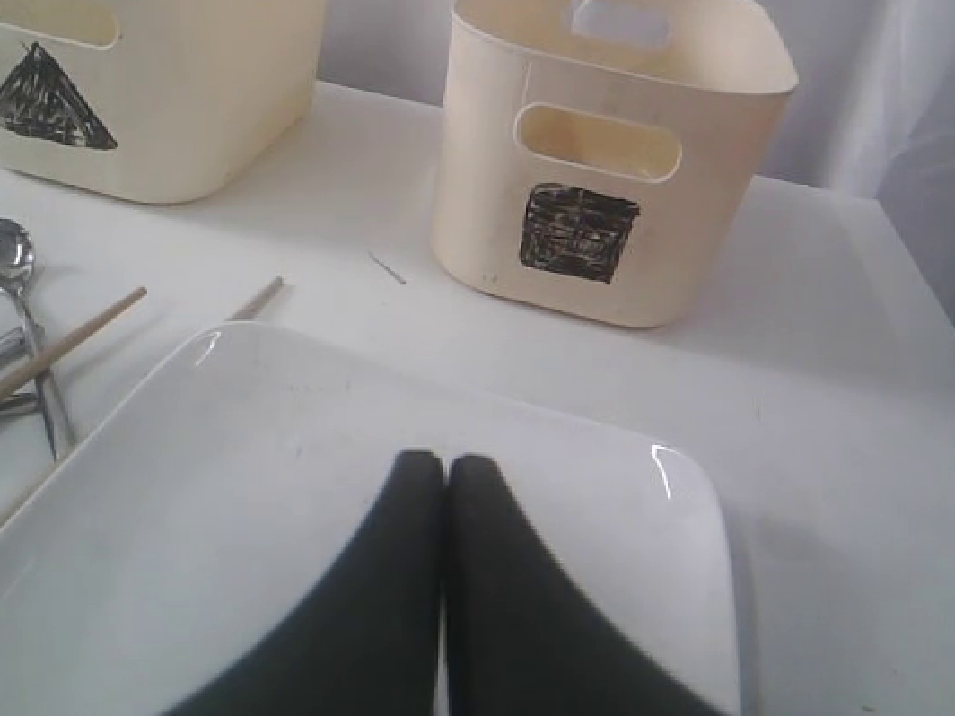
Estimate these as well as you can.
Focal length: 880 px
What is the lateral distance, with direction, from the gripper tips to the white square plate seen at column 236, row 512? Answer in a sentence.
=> In the left-right direction, the white square plate seen at column 236, row 512 is displaced from the claw by 7.6 cm to the left.
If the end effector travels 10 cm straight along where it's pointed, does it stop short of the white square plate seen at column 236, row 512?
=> Yes.
